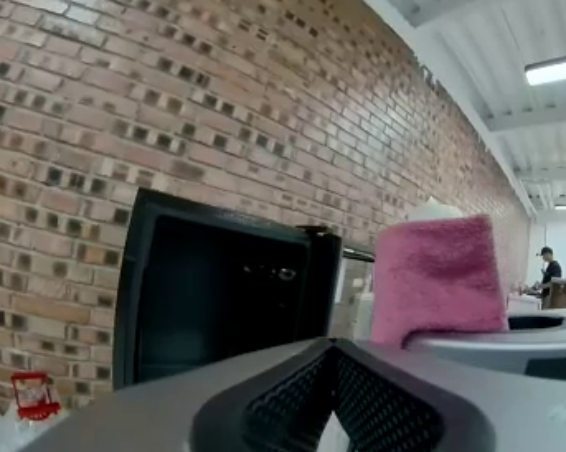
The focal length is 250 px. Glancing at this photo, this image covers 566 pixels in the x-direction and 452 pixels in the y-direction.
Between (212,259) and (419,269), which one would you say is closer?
(419,269)

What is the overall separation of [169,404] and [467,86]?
9.842ft

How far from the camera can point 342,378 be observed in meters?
0.095

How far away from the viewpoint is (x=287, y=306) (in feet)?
1.884

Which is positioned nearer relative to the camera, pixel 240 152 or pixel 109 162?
pixel 109 162

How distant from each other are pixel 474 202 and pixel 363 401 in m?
2.542

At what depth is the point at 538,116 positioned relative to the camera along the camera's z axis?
1.693 metres

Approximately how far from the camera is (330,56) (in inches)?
39.48

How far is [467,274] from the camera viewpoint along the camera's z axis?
0.103 meters

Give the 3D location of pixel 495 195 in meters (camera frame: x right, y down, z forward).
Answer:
(2.496, -0.353, 2.265)

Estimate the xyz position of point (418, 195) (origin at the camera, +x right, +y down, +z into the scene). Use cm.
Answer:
(83.2, -18.9, 138.0)

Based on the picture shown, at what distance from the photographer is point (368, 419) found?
0.246ft

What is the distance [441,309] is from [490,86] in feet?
9.678

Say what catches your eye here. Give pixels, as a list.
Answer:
- person (550, 266)

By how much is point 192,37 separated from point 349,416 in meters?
1.022

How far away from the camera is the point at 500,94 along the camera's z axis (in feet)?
5.857

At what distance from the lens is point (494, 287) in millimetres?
97
